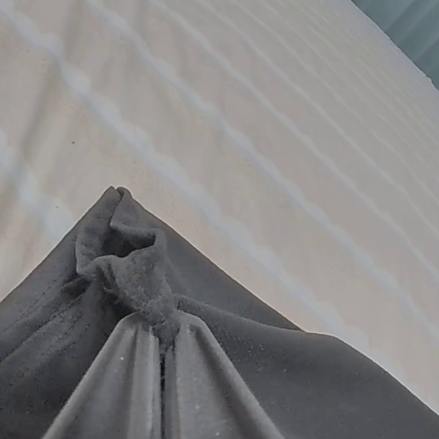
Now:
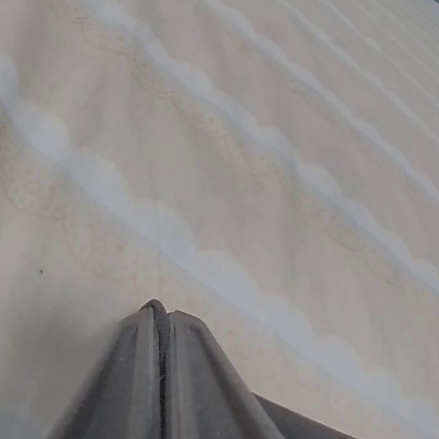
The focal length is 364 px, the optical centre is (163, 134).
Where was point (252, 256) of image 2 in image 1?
[188, 163]
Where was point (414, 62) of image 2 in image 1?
[346, 86]
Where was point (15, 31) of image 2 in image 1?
[61, 26]
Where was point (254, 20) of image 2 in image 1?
[213, 40]
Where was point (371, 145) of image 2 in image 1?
[285, 128]
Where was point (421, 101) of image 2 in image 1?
[342, 112]
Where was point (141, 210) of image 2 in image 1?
[128, 127]
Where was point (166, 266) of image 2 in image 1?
[138, 155]
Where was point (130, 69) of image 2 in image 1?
[127, 57]
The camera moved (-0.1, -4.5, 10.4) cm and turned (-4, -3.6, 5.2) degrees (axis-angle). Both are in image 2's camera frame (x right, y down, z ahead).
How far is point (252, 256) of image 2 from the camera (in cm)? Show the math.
In image 1: (188, 163)
Lens distortion: too large to triangulate
Depth by eye: about 13.2 cm
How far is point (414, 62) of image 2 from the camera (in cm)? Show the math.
In image 1: (346, 86)
Lens distortion: too large to triangulate
Depth by eye: about 36.0 cm
